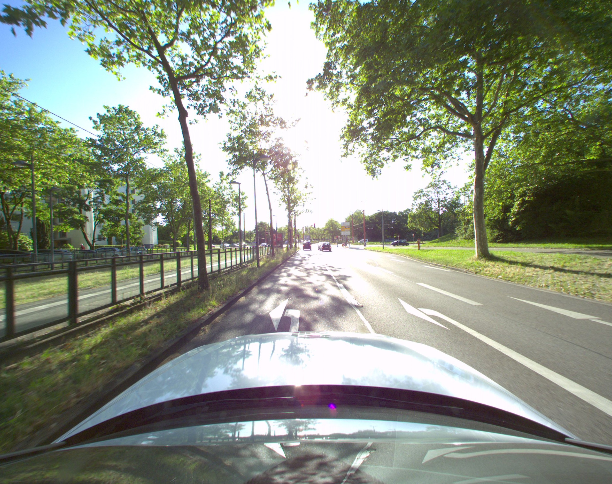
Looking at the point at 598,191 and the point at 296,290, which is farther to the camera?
the point at 598,191

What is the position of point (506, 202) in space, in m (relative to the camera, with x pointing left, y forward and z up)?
(-17.49, 20.42, 3.44)

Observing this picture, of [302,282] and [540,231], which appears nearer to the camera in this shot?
[302,282]

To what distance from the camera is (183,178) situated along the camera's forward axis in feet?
19.2

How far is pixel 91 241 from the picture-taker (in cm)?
4560

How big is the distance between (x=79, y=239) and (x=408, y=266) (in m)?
56.7

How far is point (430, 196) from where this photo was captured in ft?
138

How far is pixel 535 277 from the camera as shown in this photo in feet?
28.2

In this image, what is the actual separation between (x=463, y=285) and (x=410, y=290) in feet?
7.37

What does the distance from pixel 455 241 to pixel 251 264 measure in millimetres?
28740

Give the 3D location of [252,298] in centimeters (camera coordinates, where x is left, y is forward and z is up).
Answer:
(145, 639, -153)

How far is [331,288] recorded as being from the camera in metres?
7.81

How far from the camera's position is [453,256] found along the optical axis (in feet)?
52.5

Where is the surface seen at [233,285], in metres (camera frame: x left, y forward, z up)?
(2.08, 6.78, -1.23)

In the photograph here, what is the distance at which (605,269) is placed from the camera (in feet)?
26.6

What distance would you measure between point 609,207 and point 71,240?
235 ft

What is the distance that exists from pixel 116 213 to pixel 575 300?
47.4 meters

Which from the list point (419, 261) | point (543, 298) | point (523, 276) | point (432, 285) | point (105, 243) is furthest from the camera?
point (105, 243)

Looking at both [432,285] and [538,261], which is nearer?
[432,285]

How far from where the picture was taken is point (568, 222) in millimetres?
19051

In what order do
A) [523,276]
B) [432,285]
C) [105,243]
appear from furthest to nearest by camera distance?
[105,243], [523,276], [432,285]

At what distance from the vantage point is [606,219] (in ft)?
59.1

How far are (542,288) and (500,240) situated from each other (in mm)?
18641
